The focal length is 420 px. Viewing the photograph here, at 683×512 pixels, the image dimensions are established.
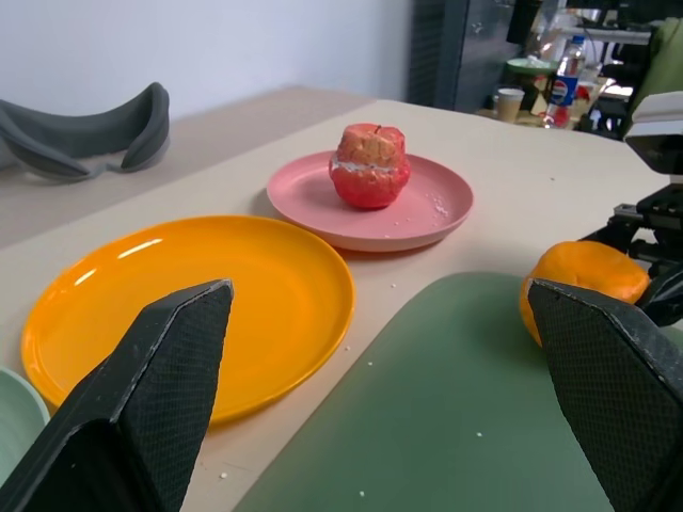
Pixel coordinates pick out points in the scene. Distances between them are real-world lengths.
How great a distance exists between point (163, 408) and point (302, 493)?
0.14m

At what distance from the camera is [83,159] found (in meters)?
0.50

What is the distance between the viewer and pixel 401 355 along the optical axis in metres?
0.25

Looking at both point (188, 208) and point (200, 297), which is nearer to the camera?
point (200, 297)

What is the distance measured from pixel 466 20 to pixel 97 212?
1055 millimetres

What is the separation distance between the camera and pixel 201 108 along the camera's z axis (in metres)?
0.67

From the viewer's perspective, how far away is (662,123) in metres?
0.23

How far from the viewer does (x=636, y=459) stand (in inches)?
2.57

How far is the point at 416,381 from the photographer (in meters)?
0.23

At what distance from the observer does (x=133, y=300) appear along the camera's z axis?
0.930 feet

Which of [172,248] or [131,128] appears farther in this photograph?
[131,128]

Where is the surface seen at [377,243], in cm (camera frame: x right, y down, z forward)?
(2.7, -1.2, 32.2)

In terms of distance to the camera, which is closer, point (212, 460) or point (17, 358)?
point (212, 460)

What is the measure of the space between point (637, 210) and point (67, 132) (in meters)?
0.56

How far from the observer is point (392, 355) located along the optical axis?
0.25 m

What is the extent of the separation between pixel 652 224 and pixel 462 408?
6.50 inches

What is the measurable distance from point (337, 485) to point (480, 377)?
10.1 centimetres

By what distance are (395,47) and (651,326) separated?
3.787 ft

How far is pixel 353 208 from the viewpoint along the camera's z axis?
39.4 cm

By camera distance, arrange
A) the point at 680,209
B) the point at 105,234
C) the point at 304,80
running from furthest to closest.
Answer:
the point at 304,80
the point at 105,234
the point at 680,209

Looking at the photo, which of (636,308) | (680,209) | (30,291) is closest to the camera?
(636,308)

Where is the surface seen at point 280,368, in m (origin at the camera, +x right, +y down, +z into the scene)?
(-0.034, 0.061, 0.237)

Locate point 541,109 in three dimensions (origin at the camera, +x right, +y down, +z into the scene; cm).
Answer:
(63.4, -47.8, 131.4)
